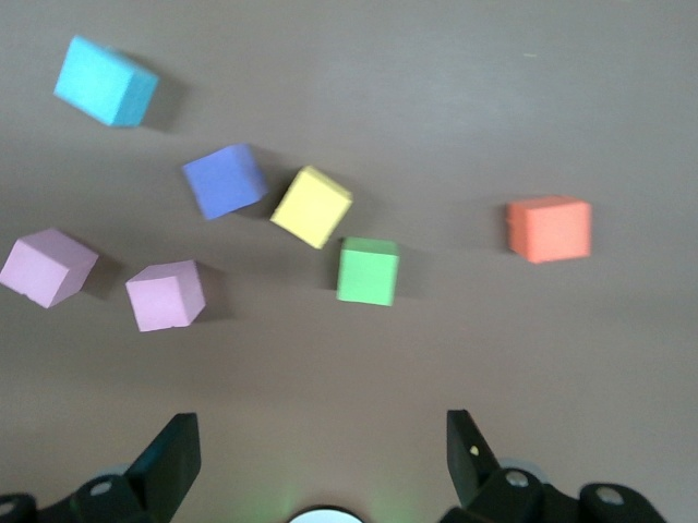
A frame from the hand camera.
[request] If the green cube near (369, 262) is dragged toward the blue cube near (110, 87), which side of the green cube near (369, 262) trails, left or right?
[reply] right
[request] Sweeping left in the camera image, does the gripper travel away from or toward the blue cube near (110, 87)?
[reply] toward
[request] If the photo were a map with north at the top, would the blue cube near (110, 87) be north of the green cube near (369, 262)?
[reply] yes
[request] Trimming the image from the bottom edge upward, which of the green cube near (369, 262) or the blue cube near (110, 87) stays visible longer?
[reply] the blue cube
